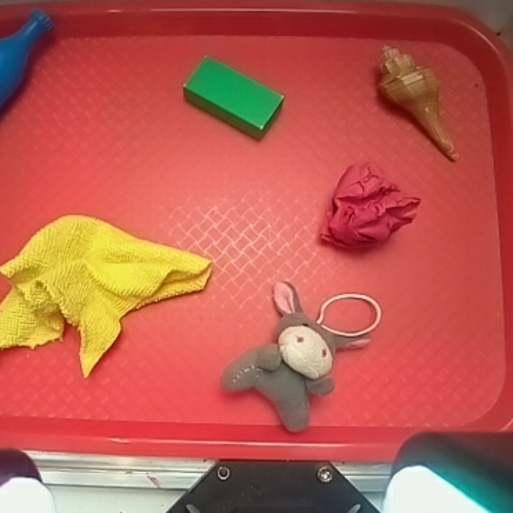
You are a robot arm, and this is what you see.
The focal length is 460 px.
Query: Is it wrong to say the green block at (237, 99) isn't to the right of the shell?
[A] yes
[B] no
Result: [B] no
Query: Someone sees this photo reflected in a mirror. Which half, left or right, should they look at to find the shell?
[A] right
[B] left
Result: [B] left
